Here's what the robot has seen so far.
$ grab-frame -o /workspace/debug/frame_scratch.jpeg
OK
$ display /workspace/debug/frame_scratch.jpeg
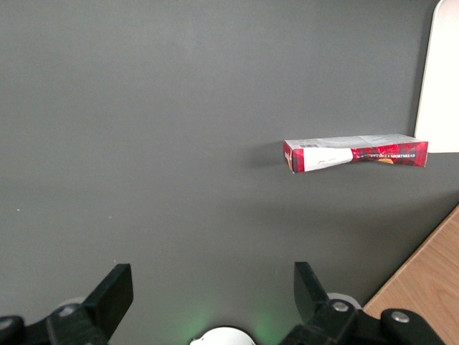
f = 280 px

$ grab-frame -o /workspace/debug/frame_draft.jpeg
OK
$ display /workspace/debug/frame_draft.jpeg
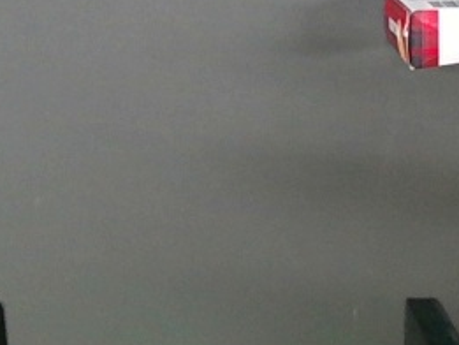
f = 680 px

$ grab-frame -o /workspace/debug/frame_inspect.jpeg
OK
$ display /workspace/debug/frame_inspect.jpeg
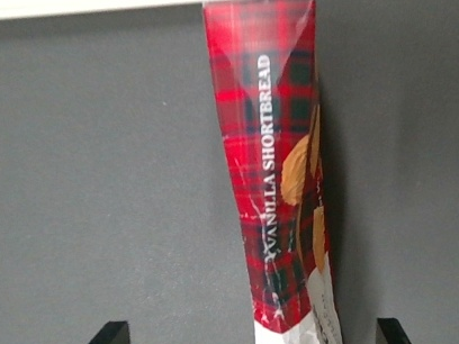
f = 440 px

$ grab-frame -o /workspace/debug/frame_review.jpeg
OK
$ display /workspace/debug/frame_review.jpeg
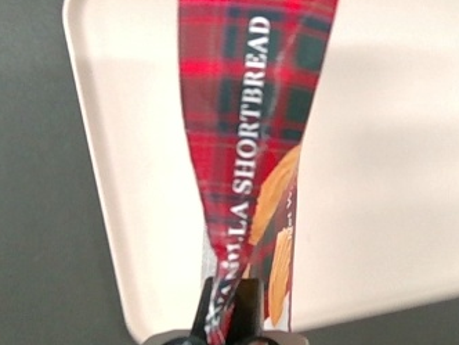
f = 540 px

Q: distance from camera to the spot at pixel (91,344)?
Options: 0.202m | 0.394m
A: 0.394m
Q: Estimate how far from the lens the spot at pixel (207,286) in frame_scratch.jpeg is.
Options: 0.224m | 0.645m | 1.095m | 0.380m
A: 0.645m
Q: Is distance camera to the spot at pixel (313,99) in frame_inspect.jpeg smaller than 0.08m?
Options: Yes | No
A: No
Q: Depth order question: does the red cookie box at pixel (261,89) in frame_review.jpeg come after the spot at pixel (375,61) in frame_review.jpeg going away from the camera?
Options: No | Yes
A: No
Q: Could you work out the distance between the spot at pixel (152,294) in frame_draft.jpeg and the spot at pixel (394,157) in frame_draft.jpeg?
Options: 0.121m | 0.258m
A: 0.258m
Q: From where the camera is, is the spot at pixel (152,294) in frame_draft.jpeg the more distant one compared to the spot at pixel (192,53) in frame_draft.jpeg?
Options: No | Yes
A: Yes
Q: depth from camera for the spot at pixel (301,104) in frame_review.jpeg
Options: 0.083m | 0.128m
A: 0.128m
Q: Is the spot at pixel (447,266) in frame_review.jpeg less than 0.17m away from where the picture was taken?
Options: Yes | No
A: No
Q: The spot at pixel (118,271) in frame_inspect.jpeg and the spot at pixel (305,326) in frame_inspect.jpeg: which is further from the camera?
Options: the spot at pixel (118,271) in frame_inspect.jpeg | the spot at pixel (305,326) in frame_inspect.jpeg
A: the spot at pixel (118,271) in frame_inspect.jpeg
